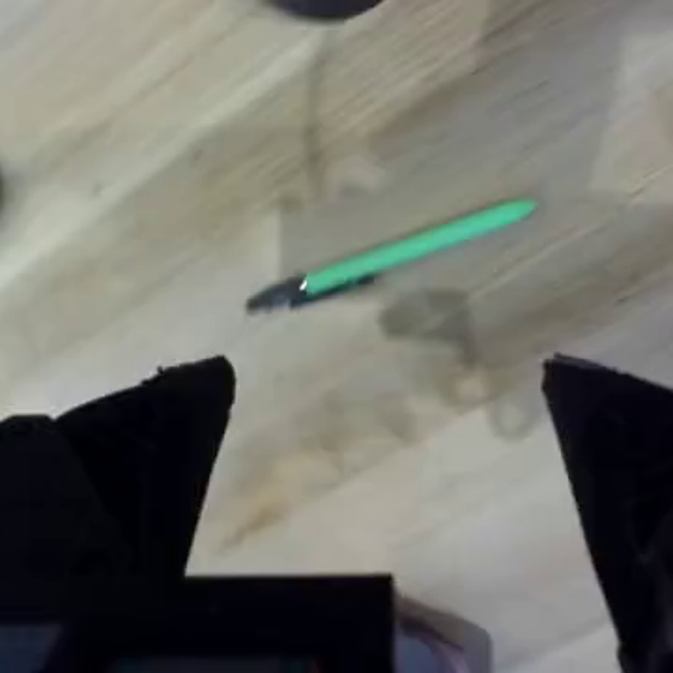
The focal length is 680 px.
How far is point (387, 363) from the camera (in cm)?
34.3
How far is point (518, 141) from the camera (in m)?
0.31
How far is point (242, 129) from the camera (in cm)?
32.6
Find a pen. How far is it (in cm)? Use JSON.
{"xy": [402, 253], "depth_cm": 32.3}
